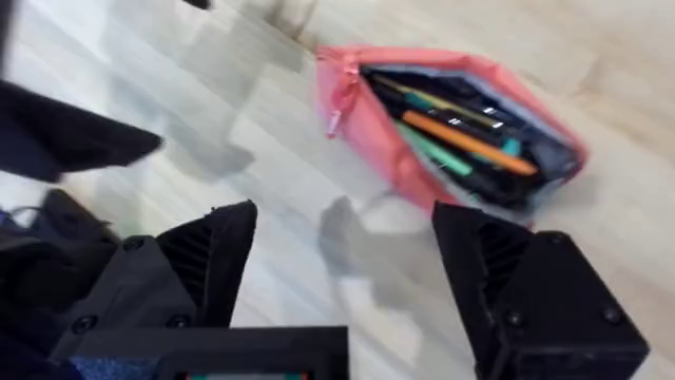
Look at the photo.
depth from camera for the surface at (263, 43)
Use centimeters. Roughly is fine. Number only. 40
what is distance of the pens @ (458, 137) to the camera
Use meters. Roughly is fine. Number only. 0.32
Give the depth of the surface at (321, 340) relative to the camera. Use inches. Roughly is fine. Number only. 4
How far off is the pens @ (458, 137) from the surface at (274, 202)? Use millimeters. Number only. 190
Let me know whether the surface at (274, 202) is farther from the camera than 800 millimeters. Nope.
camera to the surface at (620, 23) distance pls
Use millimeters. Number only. 330
